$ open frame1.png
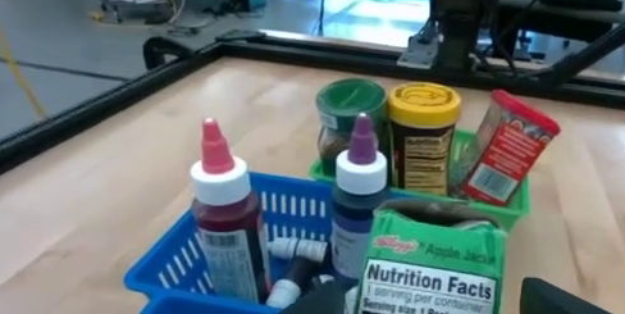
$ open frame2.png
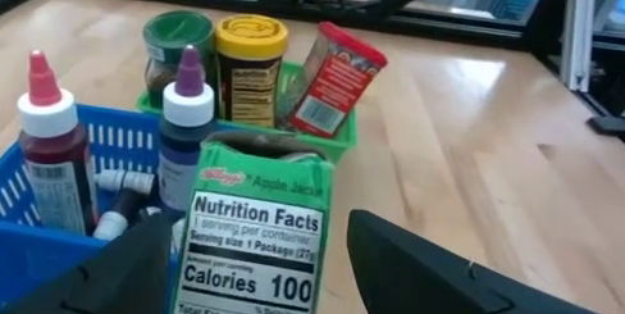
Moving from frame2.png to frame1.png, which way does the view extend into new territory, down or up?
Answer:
Up
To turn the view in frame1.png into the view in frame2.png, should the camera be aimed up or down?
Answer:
Down
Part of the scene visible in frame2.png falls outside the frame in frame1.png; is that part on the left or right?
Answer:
Right
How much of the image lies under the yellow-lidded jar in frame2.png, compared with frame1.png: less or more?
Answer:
More
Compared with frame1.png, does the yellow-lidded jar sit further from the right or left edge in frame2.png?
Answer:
Right
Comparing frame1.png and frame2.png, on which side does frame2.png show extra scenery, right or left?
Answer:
Right
